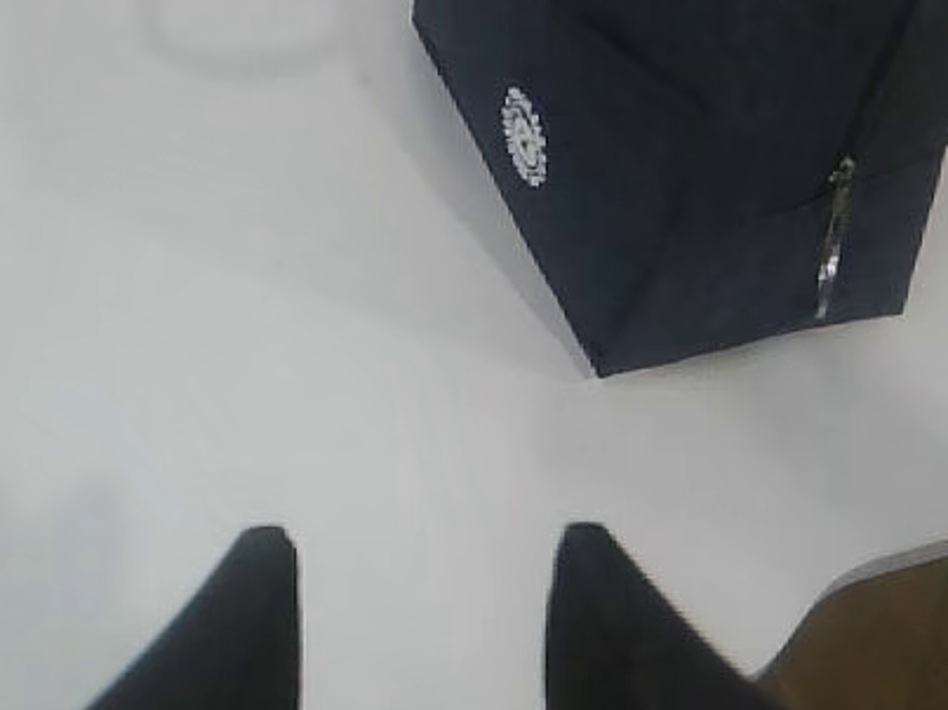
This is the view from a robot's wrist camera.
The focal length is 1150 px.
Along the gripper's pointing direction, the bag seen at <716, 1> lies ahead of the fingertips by 0.200 m.
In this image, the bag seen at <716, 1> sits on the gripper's right.
